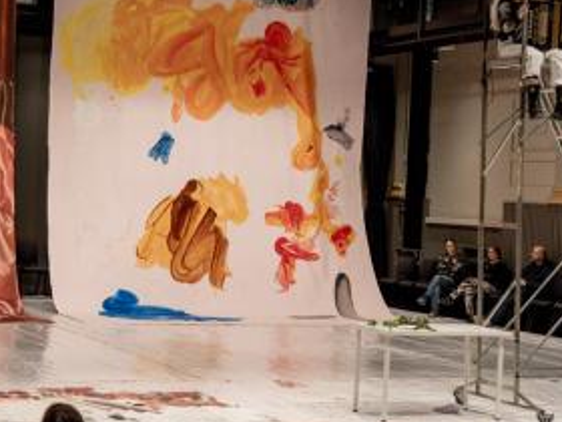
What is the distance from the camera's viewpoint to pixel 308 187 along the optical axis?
1432 centimetres

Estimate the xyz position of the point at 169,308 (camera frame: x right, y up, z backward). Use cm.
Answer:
(-113, -99, -1326)

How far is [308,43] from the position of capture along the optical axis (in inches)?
570

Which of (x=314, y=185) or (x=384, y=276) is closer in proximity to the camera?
(x=314, y=185)

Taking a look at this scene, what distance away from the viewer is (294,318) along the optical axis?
1383cm

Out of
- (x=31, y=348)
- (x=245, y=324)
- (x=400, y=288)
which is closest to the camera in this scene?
(x=31, y=348)

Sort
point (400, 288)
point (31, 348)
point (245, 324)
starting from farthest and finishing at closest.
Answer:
point (400, 288) > point (245, 324) > point (31, 348)

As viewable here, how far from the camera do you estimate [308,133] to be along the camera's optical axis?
1440 centimetres

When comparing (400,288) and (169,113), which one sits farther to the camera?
(400,288)

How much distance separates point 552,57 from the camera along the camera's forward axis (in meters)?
8.56

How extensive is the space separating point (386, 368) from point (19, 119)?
943 centimetres

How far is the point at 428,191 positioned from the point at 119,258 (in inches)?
208

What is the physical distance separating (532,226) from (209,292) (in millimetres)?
3860

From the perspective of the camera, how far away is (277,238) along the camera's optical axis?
14028mm

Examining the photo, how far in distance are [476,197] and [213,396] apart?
8.19 meters

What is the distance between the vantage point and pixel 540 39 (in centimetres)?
866

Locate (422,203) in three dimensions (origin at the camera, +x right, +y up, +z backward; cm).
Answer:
(181, 9, -1703)

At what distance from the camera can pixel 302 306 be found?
14.0m

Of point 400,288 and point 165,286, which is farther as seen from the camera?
point 400,288

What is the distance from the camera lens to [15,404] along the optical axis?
25.0 feet

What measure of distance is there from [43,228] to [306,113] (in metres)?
3.85

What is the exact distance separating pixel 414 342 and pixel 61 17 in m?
4.77

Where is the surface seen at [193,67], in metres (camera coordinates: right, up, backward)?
(-0.92, 1.52, -13.77)
